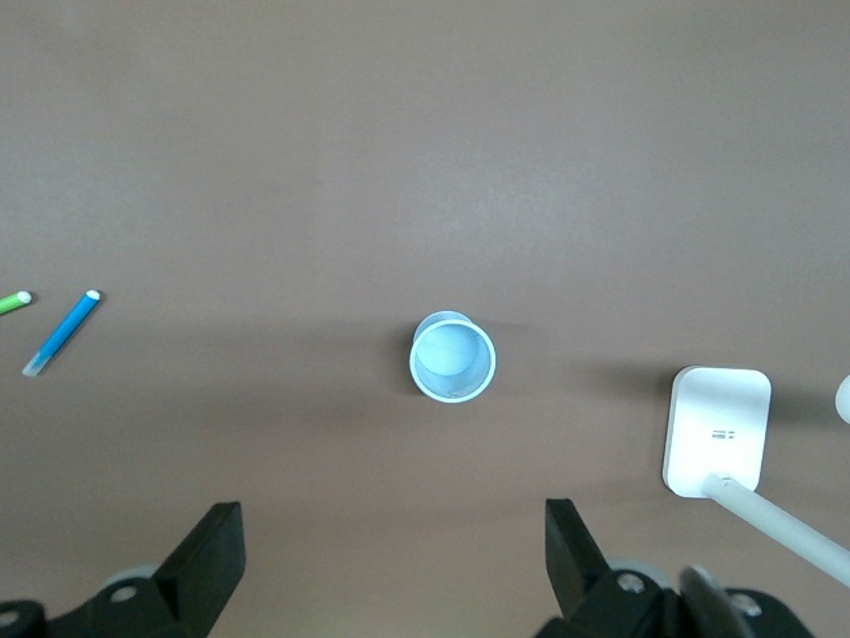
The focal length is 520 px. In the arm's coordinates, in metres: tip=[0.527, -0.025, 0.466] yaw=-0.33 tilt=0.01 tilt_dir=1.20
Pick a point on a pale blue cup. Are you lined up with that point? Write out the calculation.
Pale blue cup: pixel (413, 360)
Spot straight below the gripper: (415, 333)
Gap right in the picture ≈ -0.002 m
Gap up in the picture ≈ -0.022 m
Picture right, in the arm's axes = (cos(yaw), sin(yaw)) = (cos(-0.33), sin(-0.33)) = (0.946, -0.324)
Picture up, in the arm's axes = (-sin(yaw), cos(yaw)) = (0.324, 0.946)
Move = gap right * picture right + gap up * picture up = -0.002 * (0.946, -0.324) + (-0.022) * (0.324, 0.946) = (-0.009, -0.020) m
Target = tip + move = (0.527, -0.025) + (-0.009, -0.020) = (0.518, -0.045) m
Distance to move = sqrt((-0.009)^2 + (-0.020)^2) = 0.022 m
Lined up (within 0.02 m)? 0.022 >= 0.02, so no
